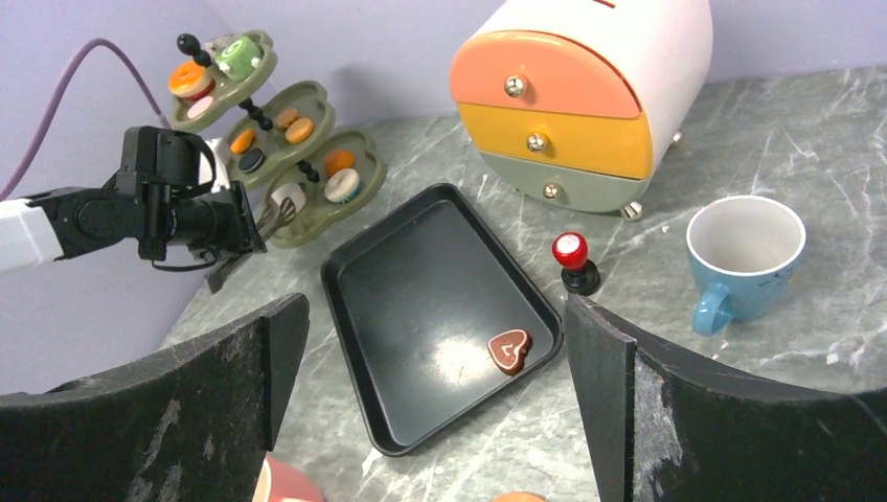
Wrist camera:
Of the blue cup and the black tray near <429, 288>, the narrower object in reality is the blue cup.
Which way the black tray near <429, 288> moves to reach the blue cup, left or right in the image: right.
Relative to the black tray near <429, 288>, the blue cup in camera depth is closer.
